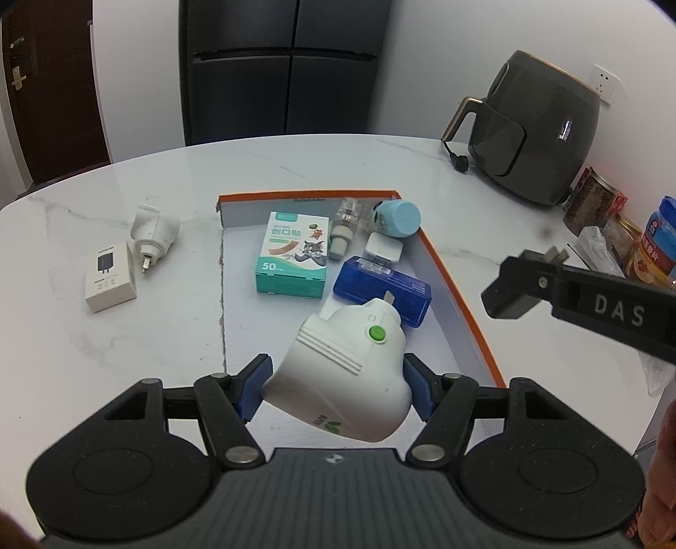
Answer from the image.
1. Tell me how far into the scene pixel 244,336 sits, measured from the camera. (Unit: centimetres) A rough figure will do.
That's 29 centimetres.
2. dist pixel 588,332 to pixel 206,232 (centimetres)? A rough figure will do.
Looks like 57 centimetres.
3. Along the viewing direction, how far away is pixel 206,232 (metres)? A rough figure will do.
About 0.38 metres from the camera.
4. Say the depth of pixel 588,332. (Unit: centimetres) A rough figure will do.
Close to 37 centimetres.
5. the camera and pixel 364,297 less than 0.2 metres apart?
No
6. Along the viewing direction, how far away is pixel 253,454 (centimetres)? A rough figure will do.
Maybe 6 centimetres.
